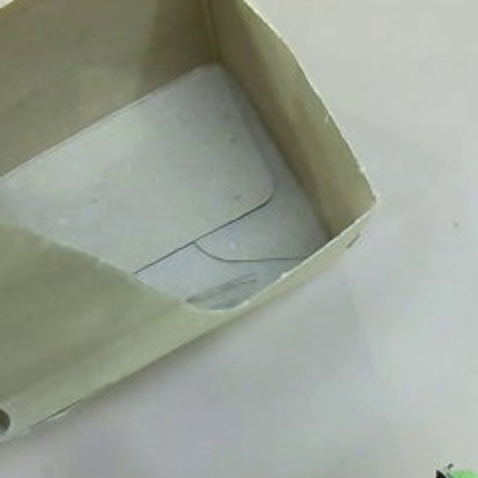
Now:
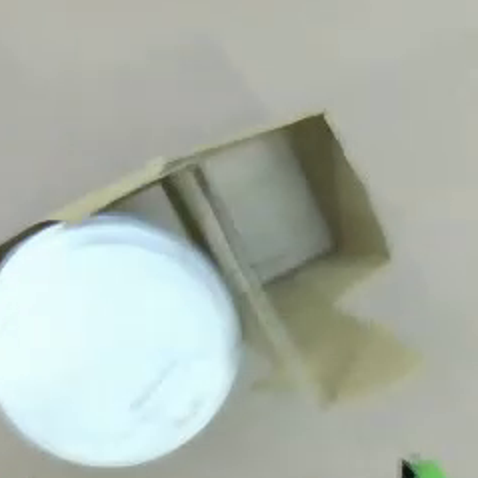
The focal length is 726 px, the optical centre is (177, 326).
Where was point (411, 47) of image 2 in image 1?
out of view
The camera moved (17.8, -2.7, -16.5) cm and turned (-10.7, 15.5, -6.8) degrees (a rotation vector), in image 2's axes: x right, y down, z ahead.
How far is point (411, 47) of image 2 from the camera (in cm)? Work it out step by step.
Same point in image 1: out of view, so can't triangulate
Estimated depth ≈ 41.9 cm
